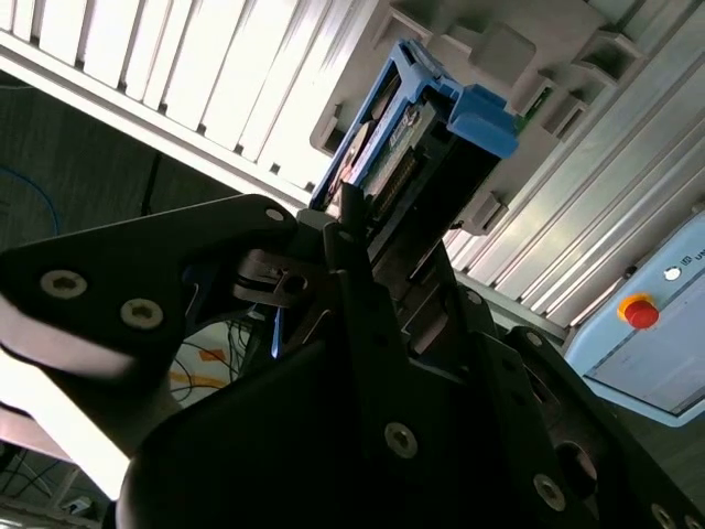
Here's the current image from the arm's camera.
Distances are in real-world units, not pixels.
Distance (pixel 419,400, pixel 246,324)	1.40 m
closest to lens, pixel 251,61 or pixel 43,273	Pixel 43,273
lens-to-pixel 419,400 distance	0.08 m
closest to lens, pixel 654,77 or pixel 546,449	Pixel 546,449
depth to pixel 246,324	1.42 m
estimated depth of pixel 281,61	0.39 m
